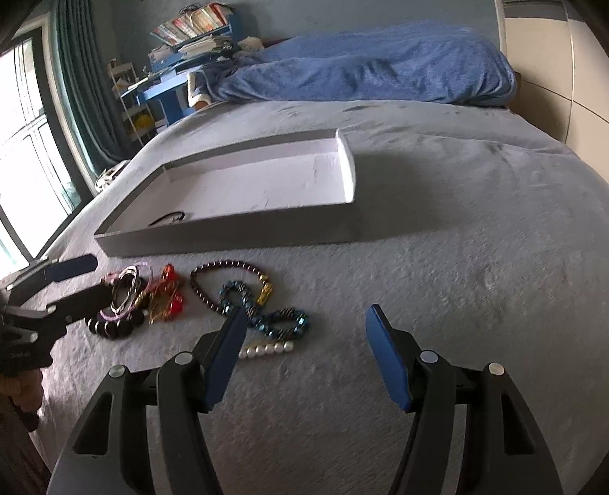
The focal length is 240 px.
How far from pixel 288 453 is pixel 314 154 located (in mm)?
324

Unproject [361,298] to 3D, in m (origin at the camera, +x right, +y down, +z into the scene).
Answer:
(0.036, 0.032, 0.148)

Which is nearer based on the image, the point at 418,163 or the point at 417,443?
the point at 417,443

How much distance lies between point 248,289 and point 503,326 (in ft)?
0.576

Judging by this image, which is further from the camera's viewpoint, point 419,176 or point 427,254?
point 419,176

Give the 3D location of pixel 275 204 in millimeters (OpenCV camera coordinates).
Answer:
(-29, -44, 241)

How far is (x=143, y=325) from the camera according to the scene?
15.2 centimetres

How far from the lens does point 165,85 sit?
3.726 ft

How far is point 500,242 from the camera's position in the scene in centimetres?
15.7

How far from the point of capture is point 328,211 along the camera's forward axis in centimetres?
16.6

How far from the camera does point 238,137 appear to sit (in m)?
0.483

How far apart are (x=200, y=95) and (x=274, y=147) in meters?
0.843

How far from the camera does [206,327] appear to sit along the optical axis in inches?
5.79

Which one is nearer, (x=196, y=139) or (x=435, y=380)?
(x=435, y=380)

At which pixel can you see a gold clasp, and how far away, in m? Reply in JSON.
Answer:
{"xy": [264, 294], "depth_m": 0.158}

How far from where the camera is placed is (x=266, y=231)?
182mm

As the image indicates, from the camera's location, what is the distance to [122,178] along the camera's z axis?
1.461 feet

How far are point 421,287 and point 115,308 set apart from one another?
25.2 cm

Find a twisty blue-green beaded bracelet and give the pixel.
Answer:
(275,320)

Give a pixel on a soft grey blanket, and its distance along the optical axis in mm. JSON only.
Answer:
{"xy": [445, 269], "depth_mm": 152}
